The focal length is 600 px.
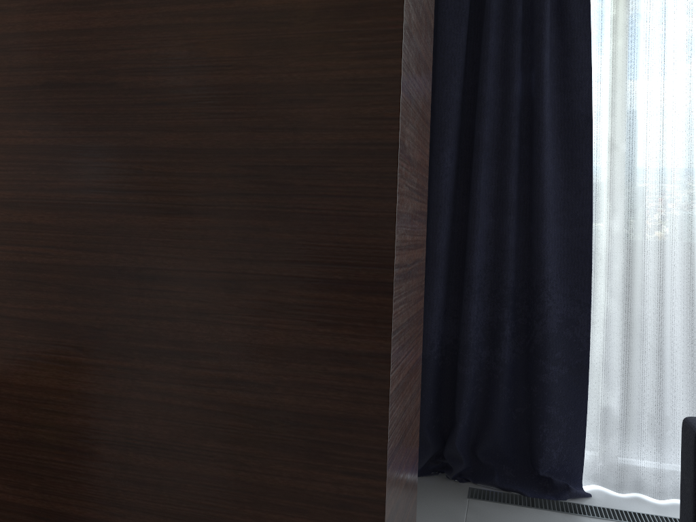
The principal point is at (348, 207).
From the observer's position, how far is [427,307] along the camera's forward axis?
2743 mm

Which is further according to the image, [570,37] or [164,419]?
[570,37]

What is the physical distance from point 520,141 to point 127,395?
2.05 meters

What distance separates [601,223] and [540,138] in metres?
0.47

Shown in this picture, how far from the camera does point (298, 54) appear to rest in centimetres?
126

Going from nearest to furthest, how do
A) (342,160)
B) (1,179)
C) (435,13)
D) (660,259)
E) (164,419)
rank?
1. (342,160)
2. (164,419)
3. (1,179)
4. (660,259)
5. (435,13)

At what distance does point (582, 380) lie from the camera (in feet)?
8.63

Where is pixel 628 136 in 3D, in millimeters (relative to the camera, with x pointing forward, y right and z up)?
(2627, 1227, 308)

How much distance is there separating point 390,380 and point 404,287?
0.21 meters

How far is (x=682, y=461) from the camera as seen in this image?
211cm

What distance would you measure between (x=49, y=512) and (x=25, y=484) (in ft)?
0.29

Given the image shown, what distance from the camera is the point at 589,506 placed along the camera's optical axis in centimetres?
249

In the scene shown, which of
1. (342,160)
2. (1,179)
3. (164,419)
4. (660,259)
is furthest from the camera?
(660,259)

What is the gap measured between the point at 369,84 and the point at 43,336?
0.95 meters

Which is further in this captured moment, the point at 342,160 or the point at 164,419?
the point at 164,419

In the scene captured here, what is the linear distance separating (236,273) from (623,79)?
2.14 metres

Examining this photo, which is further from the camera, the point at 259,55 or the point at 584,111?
the point at 584,111

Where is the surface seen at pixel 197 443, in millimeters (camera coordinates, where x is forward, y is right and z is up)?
(1283, -322, -505)

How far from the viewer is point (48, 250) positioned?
140cm

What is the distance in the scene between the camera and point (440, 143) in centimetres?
276

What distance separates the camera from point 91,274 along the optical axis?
4.50ft

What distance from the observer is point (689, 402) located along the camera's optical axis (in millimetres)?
2537

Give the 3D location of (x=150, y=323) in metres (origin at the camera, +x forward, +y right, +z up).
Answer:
(1.32, -0.44, -0.26)
